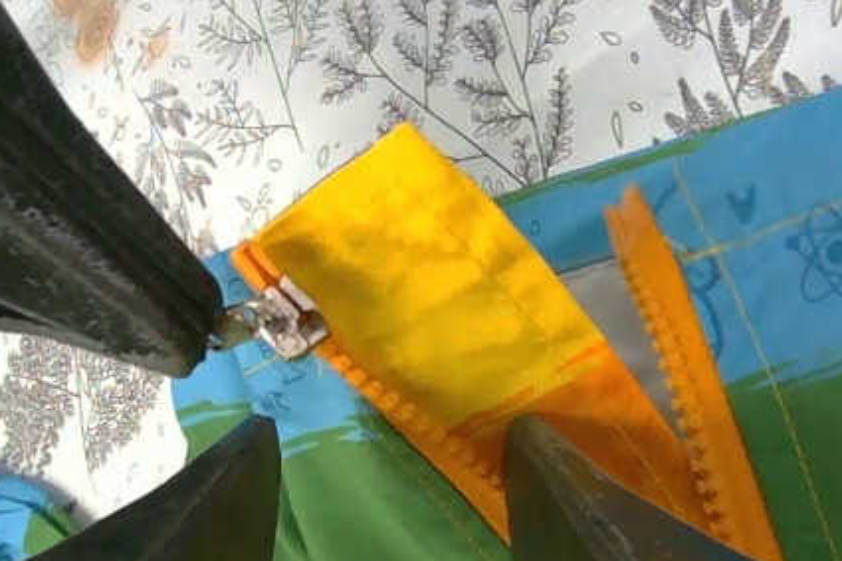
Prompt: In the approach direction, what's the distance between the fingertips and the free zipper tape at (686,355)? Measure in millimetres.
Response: About 17 millimetres.

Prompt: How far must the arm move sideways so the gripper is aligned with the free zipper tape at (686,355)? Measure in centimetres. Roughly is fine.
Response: Should be 6 centimetres right.

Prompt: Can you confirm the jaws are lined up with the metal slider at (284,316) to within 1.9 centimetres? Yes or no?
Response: No.

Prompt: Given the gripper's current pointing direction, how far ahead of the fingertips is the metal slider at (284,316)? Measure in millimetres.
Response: About 5 millimetres along the axis.

